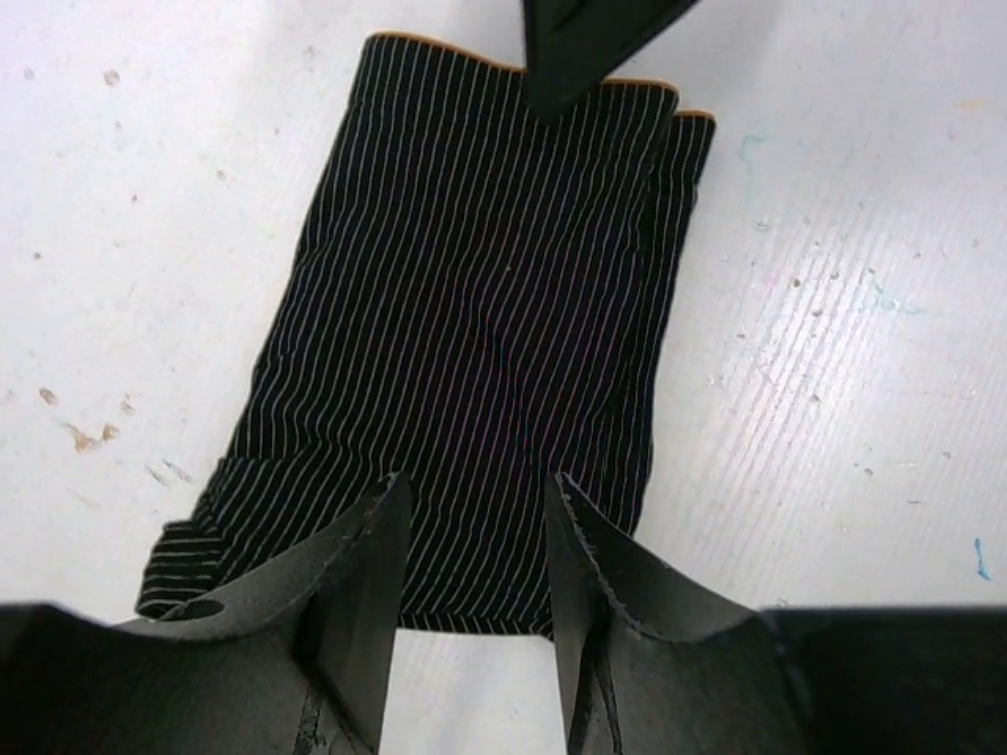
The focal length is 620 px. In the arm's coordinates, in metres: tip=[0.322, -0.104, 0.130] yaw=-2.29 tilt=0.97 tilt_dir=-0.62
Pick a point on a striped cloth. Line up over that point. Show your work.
Striped cloth: pixel (466, 331)
Going straight down, the gripper lands at: (528, 473)
Gap right in the picture ~ -0.027 m
Gap up in the picture ~ 0.061 m
Picture right, in the arm's axes = (cos(yaw), sin(yaw)) = (cos(-2.29), sin(-2.29)) = (-0.659, -0.752)
Picture up, in the arm's axes = (-sin(yaw), cos(yaw)) = (0.752, -0.659)
Move = gap right * picture right + gap up * picture up = -0.027 * (-0.659, -0.752) + 0.061 * (0.752, -0.659) = (0.064, -0.020) m
Goal = tip + move = (0.322, -0.104) + (0.064, -0.020) = (0.386, -0.124) m
Length of the move = sqrt(0.064**2 + (-0.020)**2) = 0.067 m
Already lined up (within 0.02 m)? 0.067 >= 0.02, so no
